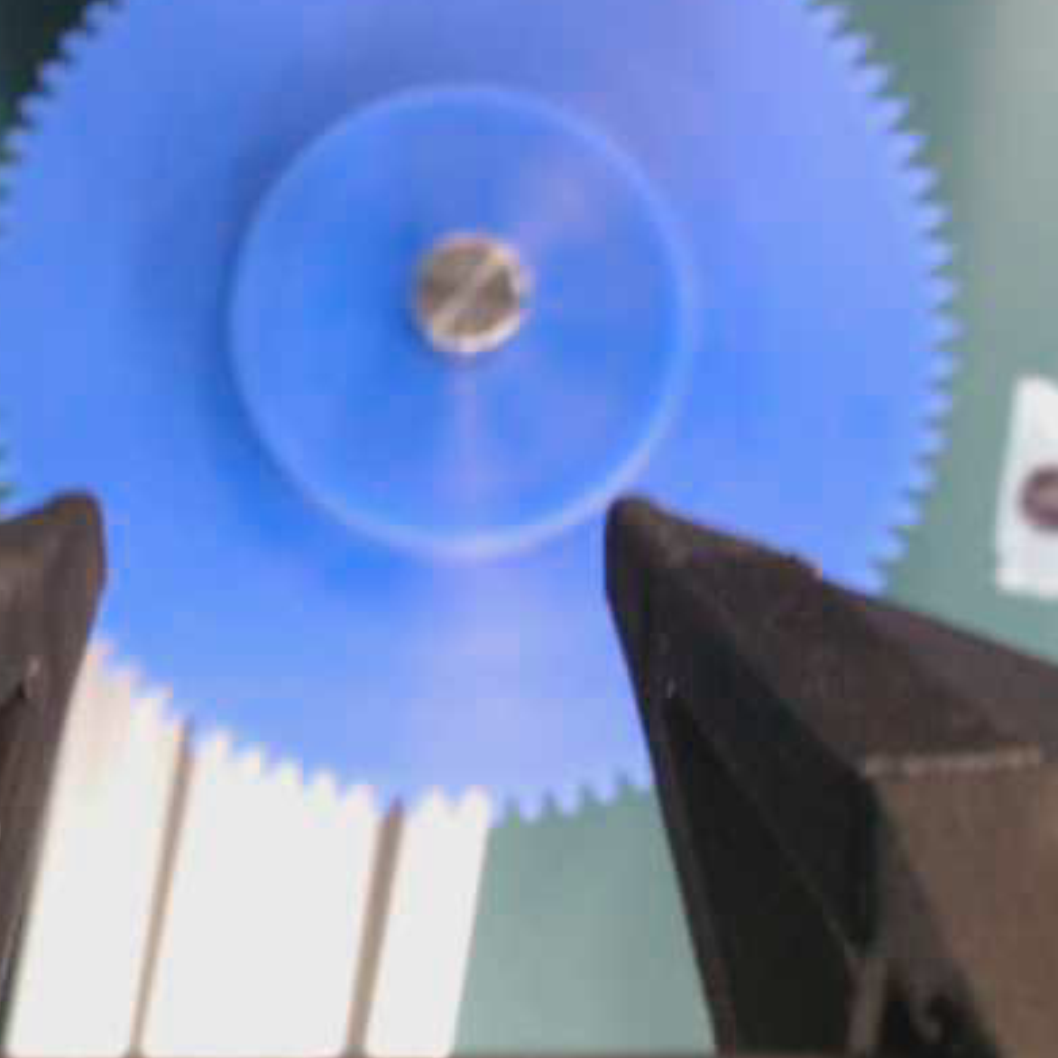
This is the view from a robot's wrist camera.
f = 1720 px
1. Give the depth of the shaft @ (469, 290) relative to the camera.
[a] 10 cm
[b] 20 cm
b
2. the shaft @ (469, 290) broader than 2.4 cm
[a] Yes
[b] No
b
